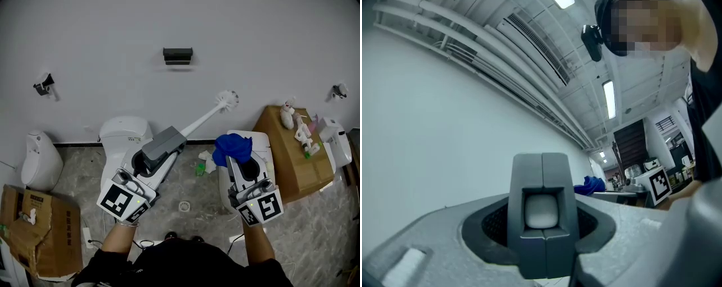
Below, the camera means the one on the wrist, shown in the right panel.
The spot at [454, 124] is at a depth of 0.663m.
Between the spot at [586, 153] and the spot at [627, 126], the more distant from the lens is the spot at [586, 153].
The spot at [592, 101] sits 2.120m from the camera.
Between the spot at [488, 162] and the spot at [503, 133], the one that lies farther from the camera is the spot at [503, 133].
